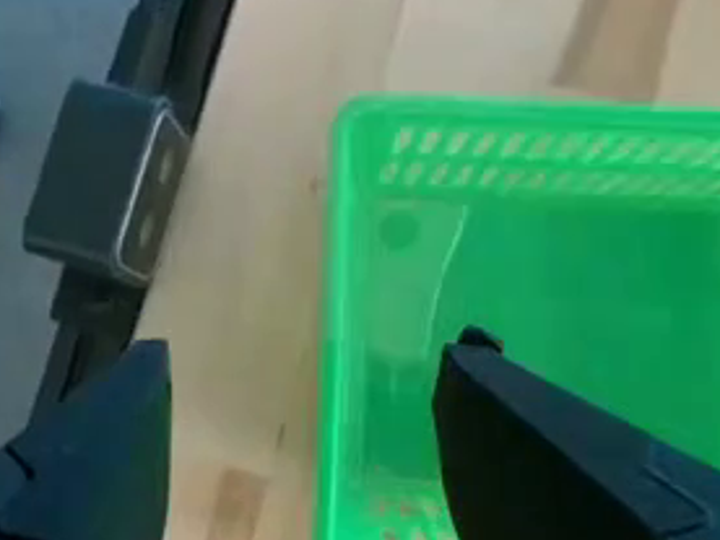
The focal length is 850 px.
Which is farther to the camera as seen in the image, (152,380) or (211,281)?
(211,281)

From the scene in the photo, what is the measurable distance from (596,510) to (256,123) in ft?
0.679

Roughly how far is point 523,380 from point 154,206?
15.3 cm

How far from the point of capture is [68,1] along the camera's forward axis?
3.278 ft

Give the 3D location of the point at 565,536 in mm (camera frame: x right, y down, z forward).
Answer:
(17, 23, 77)

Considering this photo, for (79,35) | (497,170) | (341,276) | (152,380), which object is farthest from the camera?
(79,35)

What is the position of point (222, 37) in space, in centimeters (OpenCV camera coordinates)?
(-4.5, -7.5, 26.6)

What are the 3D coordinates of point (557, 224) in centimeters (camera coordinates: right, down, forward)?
(5.9, -1.4, 26.8)

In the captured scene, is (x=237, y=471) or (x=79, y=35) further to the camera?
(x=79, y=35)

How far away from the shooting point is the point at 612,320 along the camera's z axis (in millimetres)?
267

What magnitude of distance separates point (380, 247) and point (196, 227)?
0.187ft

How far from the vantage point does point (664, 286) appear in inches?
10.63

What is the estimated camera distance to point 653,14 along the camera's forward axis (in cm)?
27.9

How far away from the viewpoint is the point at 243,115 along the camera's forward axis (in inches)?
10.30

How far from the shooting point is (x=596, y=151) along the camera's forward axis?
0.230 metres

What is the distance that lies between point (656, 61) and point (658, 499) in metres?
0.233

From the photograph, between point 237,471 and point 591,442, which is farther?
point 237,471

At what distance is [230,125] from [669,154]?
124mm

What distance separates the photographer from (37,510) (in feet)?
0.198

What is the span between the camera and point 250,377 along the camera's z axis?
0.255 meters

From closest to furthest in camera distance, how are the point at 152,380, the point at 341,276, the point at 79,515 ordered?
the point at 79,515 → the point at 152,380 → the point at 341,276

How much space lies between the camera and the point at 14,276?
0.985m
